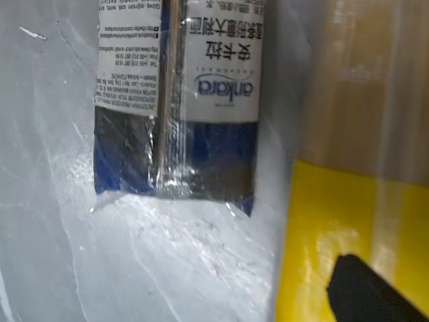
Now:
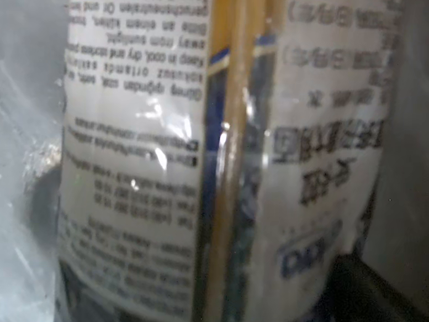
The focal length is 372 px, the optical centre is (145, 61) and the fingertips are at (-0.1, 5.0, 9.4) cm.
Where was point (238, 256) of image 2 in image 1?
[176, 80]
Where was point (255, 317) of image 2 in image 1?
[185, 111]
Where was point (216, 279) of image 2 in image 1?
[167, 91]
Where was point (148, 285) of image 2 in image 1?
[138, 97]
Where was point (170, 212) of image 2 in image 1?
[147, 60]
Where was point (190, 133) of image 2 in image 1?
[155, 23]
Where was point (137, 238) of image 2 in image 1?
[133, 76]
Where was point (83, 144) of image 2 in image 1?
[109, 39]
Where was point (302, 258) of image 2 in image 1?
[211, 87]
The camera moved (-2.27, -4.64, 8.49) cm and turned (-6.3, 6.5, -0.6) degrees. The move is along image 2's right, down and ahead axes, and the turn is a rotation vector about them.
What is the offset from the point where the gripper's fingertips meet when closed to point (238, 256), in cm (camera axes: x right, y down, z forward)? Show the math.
In image 1: (176, 80)
Lens distortion: small
Without the rotation = (176, 80) rotated by (6.3, -6.5, 0.6) degrees = (134, 39)
Parallax in y = 39 - 256 = -217 px
Pixels from centre = 39 - 61 = -22 px
Depth = (focal length * move down - pixels from centre * move ahead) / parallax = (372 * (-4.64) - (-22) * 8.49) / (-217) = (-1726.08 - (-186.78)) / (-217) = -1539.3 / (-217) = 7.1 cm
Right of the camera ≈ 1.8 cm
Down from the camera ≈ 3.5 cm
Offset = (right, down, depth) - fingertips = (1.8, 3.5, 7.1) - (-0.1, 5.0, 9.4) = (1.9, -1.5, -2.3) cm
If I closed now, would that point be between the fingertips? no
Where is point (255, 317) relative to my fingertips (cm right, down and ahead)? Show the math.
In image 1: (185, 111)
Lens distortion: small
Without the rotation = (185, 111) rotated by (6.3, -6.5, 0.6) degrees = (142, 70)
Parallax in y = 70 - 317 = -247 px
Pixels from centre = 70 - 61 = 9 px
Depth = (focal length * move down - pixels from centre * move ahead) / parallax = (372 * (-4.64) - 9 * 8.49) / (-247) = (-1726.08 - 76.41) / (-247) = -1802.49 / (-247) = 7.3 cm
Right of the camera ≈ 2.2 cm
Down from the camera ≈ 4.8 cm
Offset = (right, down, depth) - fingertips = (2.2, 4.8, 7.3) - (-0.1, 5.0, 9.4) = (2.3, -0.2, -2.1) cm
If I closed now, would that point be between the fingertips? maybe
